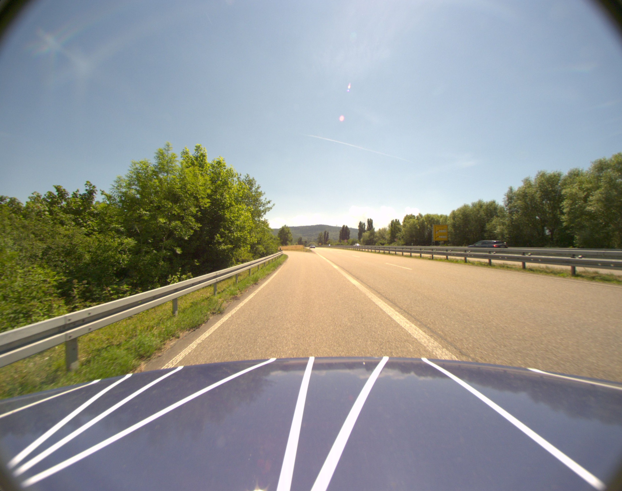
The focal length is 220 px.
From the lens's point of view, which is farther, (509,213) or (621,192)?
(509,213)

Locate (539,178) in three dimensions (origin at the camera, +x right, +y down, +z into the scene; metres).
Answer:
(28.96, -8.90, 27.80)

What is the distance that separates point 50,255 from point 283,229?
237ft

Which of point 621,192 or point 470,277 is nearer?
point 470,277

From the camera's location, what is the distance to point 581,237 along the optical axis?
2017 centimetres

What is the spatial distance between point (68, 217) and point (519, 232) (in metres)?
42.8

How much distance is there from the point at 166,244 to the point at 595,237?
1284 inches

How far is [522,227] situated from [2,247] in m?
41.7

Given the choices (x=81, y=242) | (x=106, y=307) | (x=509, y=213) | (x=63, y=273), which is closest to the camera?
(x=106, y=307)

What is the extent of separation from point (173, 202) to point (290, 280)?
5.55 meters

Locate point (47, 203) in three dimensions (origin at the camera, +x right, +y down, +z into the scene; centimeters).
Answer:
(-1002, -167, 828)

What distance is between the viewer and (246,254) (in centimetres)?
1645

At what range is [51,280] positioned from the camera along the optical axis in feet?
15.9

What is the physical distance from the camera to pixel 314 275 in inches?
452

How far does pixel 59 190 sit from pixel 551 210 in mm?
43811

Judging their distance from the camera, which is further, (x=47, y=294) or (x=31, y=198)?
(x=31, y=198)

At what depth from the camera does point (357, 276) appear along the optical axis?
1064cm

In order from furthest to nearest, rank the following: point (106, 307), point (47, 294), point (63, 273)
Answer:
point (63, 273), point (106, 307), point (47, 294)

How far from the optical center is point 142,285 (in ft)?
24.8

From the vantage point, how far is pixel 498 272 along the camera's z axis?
10952mm

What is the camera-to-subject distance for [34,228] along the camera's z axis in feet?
21.2

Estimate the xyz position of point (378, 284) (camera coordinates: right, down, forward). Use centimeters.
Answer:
(257, 142, 849)

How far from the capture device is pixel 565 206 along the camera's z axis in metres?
22.6
